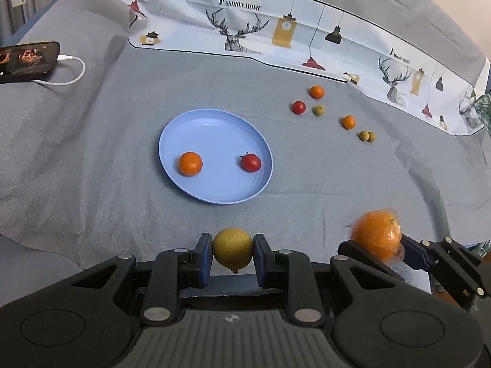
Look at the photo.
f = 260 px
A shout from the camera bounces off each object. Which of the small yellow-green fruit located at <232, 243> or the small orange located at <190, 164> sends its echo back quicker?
the small yellow-green fruit
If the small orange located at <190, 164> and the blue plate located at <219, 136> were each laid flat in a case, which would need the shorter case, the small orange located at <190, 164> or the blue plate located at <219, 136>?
the small orange
